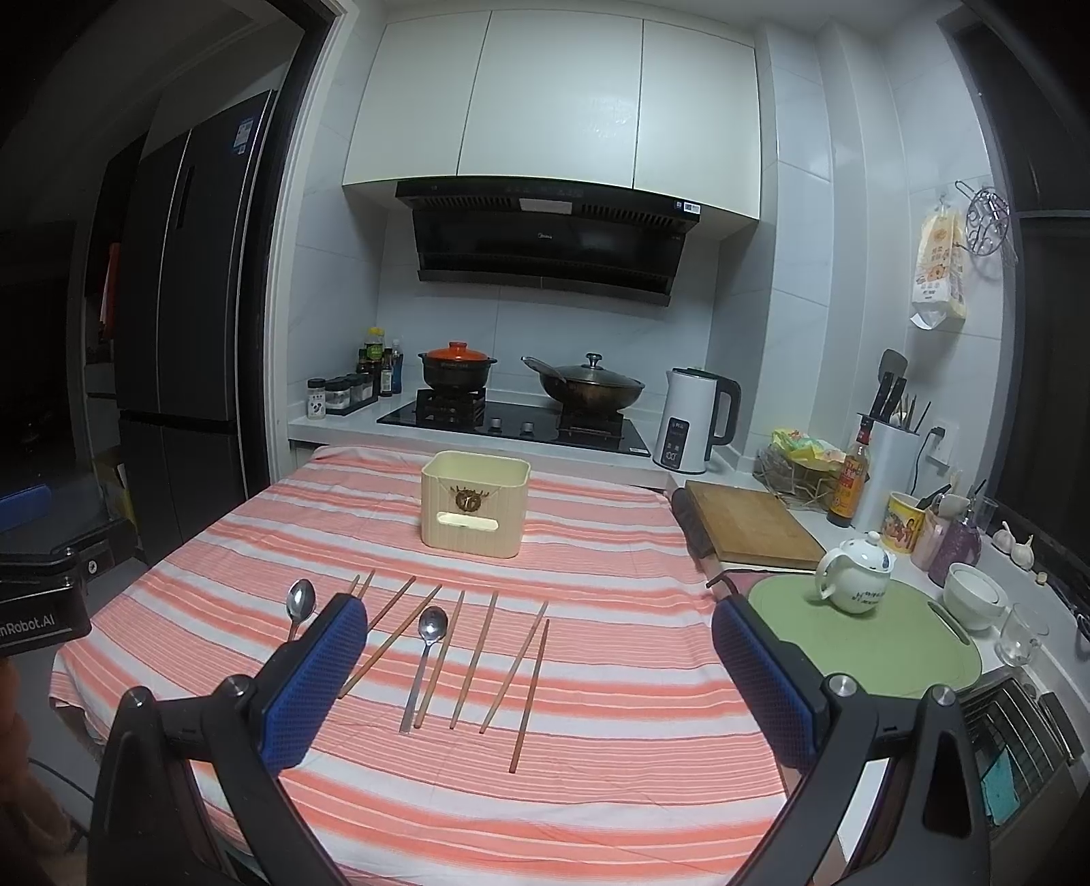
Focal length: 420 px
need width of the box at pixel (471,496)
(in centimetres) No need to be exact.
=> Approximately 16 centimetres.
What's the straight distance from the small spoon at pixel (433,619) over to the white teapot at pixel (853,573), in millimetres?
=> About 531 millimetres.
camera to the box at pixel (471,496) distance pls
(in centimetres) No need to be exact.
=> Close to 61 centimetres.
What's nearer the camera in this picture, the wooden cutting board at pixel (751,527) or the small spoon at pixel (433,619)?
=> It's the small spoon.
